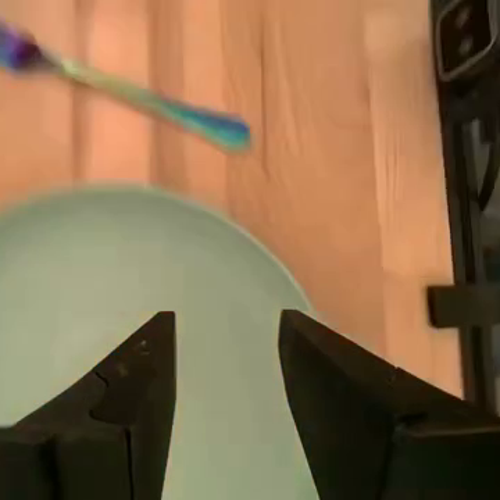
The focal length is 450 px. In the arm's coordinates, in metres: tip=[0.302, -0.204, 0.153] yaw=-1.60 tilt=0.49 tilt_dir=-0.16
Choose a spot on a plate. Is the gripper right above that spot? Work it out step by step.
Plate: pixel (32, 320)
Going straight down, the gripper lands at: (186, 324)
Offset right in the picture ≈ -0.091 m
Offset up in the picture ≈ 0.002 m
Picture right, in the arm's axes = (cos(yaw), sin(yaw)) = (cos(-1.60), sin(-1.60)) = (-0.029, -1.000)
Picture up, in the arm's axes = (-sin(yaw), cos(yaw)) = (1.000, -0.029)
Move = offset right * picture right + offset up * picture up = -0.091 * (-0.029, -1.000) + 0.002 * (1.000, -0.029) = (0.005, 0.091) m
Goal = tip + move = (0.302, -0.204) + (0.005, 0.091) = (0.307, -0.113) m
Length of the move = sqrt(0.005^2 + 0.091^2) = 0.091 m
Lined up (within 0.02 m)? 0.091 >= 0.02, so no
